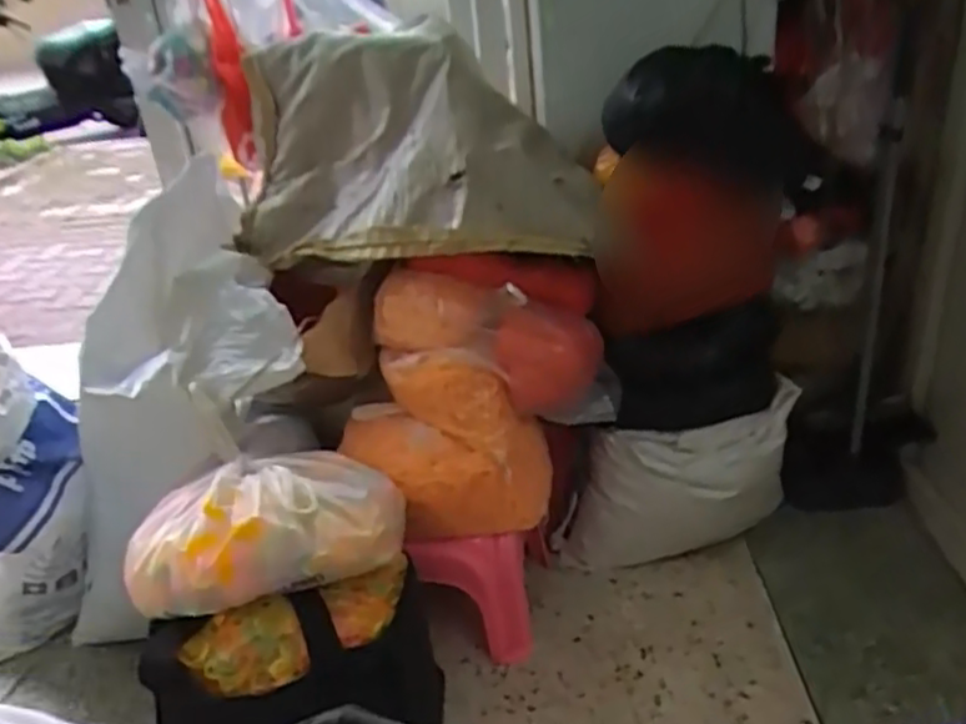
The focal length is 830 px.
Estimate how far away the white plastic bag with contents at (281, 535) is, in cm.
118.4
